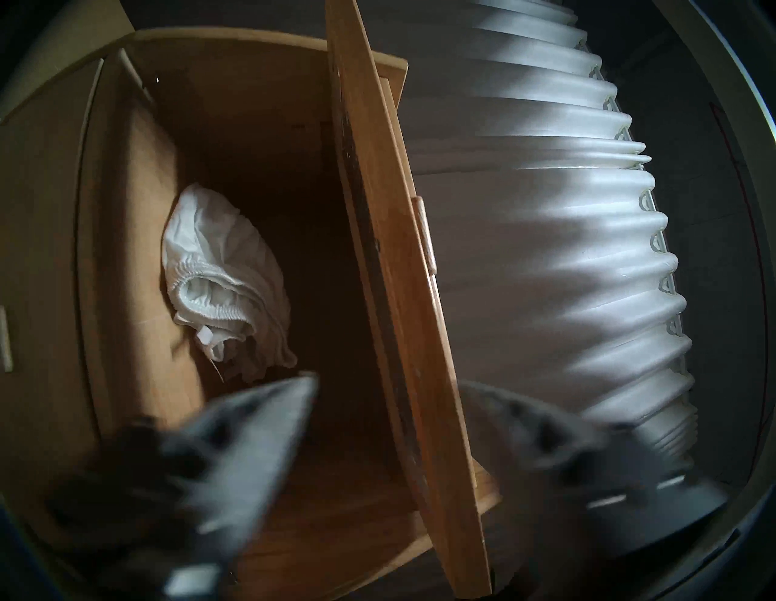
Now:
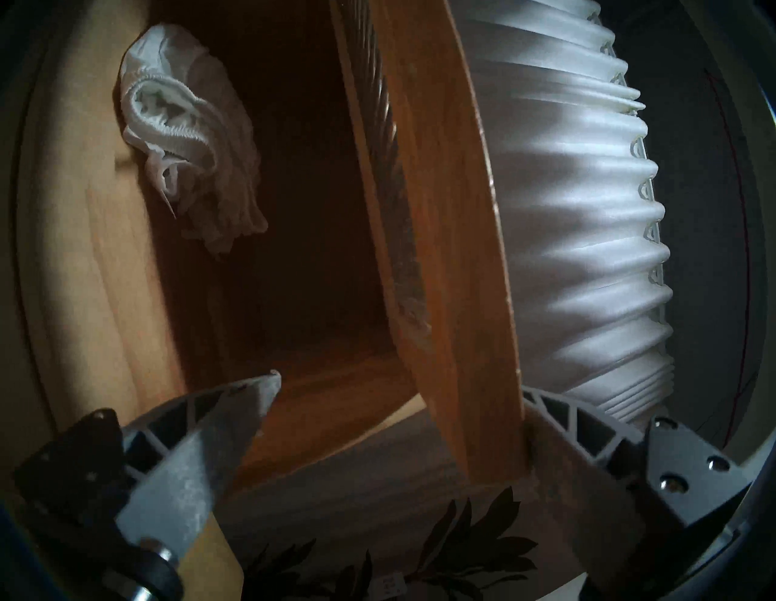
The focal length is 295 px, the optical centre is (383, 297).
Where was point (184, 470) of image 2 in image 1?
out of view
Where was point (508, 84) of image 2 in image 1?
[513, 157]
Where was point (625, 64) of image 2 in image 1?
[629, 118]
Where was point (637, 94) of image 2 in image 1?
[642, 146]
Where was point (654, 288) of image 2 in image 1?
[674, 339]
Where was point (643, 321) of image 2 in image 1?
[665, 373]
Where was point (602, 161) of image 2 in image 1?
[610, 221]
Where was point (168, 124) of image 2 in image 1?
[212, 303]
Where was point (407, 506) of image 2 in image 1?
[429, 578]
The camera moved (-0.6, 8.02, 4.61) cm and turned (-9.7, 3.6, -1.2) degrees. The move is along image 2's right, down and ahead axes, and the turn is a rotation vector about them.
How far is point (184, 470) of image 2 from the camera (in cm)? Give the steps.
Match in image 1: out of view, so can't triangulate
Depth by eye ≈ 6.1 cm
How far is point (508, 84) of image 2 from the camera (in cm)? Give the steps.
Match in image 1: (513, 157)
Lens distortion: too large to triangulate
Depth by eye ≈ 110.8 cm
